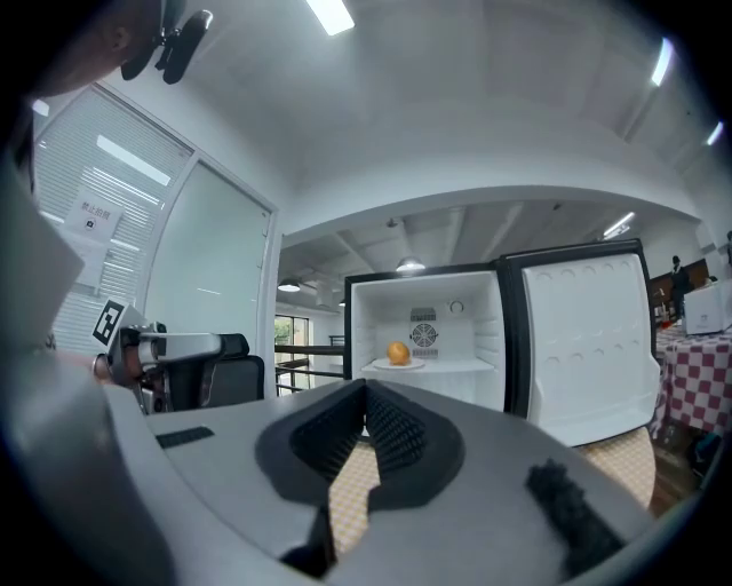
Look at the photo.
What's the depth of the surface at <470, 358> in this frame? 50.6cm.
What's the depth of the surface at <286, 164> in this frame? 176.7cm.
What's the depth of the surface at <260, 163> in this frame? 140.6cm.
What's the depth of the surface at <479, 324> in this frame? 46.4cm.
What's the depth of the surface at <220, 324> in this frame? 103.2cm.
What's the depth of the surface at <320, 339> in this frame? 577.6cm.
